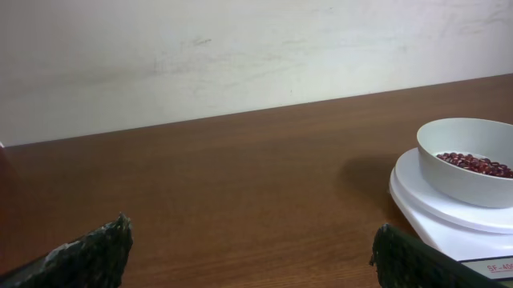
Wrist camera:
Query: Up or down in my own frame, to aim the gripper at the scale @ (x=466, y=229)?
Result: Down
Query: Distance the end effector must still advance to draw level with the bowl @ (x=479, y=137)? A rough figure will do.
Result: 21cm
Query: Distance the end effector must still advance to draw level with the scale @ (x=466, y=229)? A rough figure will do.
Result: 12cm
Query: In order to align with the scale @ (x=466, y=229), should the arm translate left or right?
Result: Right
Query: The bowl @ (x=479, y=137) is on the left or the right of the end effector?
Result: Right
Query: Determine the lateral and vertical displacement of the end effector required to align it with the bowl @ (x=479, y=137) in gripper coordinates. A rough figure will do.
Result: 27cm right, 6cm down
